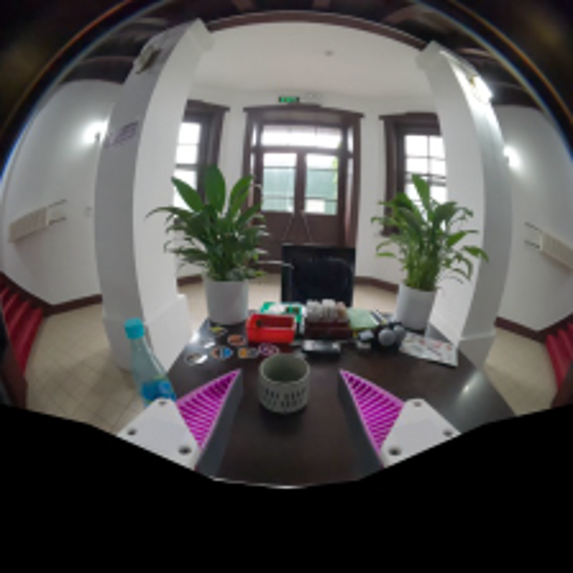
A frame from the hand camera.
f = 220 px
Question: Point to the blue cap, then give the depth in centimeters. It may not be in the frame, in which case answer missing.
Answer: (134,328), 26.5 cm

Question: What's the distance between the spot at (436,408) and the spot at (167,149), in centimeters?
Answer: Straight line: 180.9 cm.

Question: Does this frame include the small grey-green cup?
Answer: yes

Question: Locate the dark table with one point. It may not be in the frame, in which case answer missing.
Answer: (308,456)

